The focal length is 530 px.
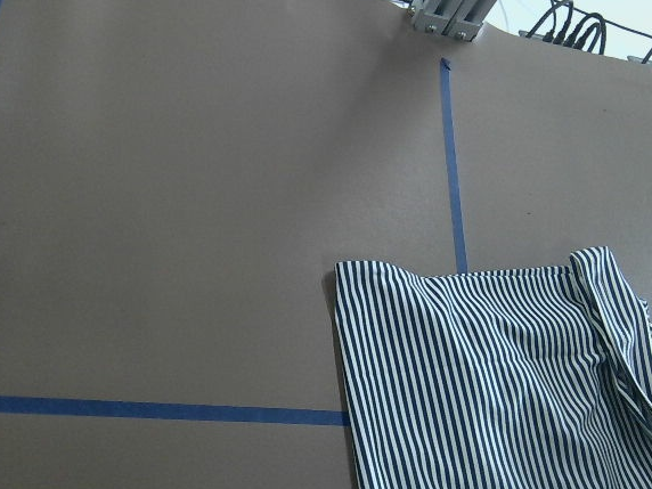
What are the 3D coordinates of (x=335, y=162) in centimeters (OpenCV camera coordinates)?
(0.8, -7.0, 45.6)

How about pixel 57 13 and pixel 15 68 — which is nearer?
pixel 15 68

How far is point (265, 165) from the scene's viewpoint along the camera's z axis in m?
0.436

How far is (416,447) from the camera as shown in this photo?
0.378m

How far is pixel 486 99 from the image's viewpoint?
0.530 meters

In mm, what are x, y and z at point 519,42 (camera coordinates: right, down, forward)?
(206, -215, 575)

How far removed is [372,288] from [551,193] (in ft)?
0.707

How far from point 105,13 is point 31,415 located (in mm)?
331

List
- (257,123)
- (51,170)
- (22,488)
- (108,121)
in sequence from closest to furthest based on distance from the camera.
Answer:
(22,488) < (51,170) < (108,121) < (257,123)

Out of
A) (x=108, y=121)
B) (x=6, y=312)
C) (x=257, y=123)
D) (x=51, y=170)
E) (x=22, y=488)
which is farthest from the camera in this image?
(x=257, y=123)

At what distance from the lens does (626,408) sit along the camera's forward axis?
439 millimetres

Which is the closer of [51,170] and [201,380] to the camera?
[201,380]

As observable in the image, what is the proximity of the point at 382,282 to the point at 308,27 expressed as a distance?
25.8cm

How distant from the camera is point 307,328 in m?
0.392

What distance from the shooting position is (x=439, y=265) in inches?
17.47

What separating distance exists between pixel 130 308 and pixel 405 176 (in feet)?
0.829

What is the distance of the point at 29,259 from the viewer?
360 millimetres

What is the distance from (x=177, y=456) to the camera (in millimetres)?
336

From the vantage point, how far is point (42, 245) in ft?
1.199

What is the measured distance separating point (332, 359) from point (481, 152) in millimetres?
250

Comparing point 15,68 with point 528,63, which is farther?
point 528,63

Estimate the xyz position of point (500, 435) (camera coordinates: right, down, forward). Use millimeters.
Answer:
(131, 143, 396)

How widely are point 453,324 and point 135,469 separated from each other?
0.249 meters
